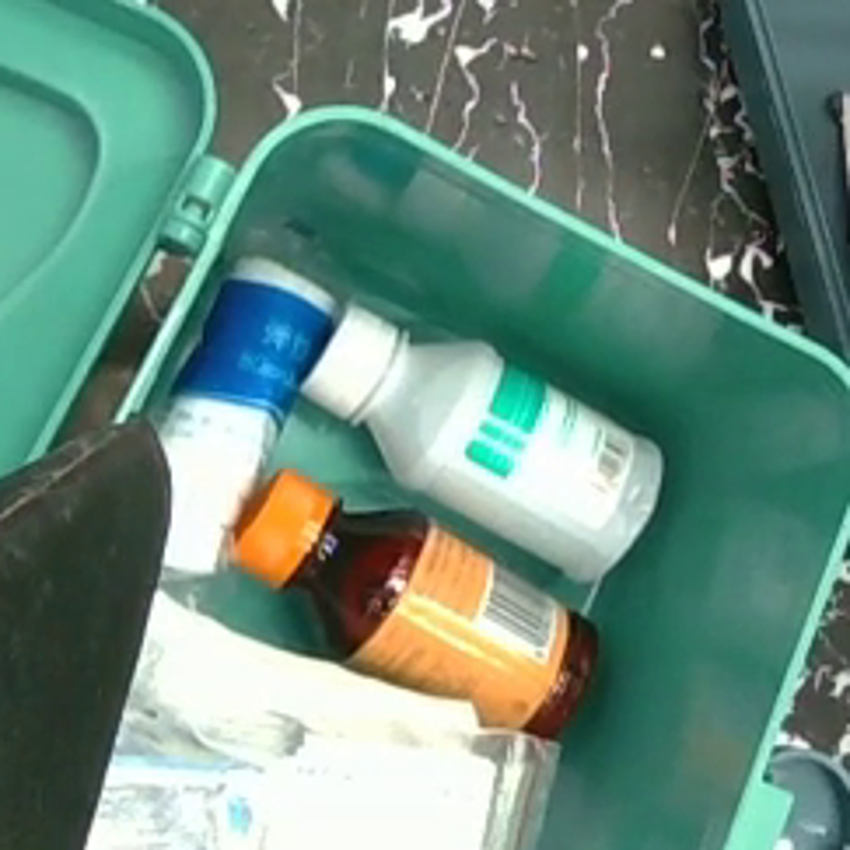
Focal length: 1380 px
> Moving the center of a region of interest from the white bottle @ <470, 428> over to the orange cap @ <292, 512>, is the horizontal move to the left or right?
left
> If a divider were set up midway between the orange cap @ <292, 512> and the white bottle @ <470, 428>, which compartment would the orange cap @ <292, 512> end up in, from the camera's view: right or left?
left
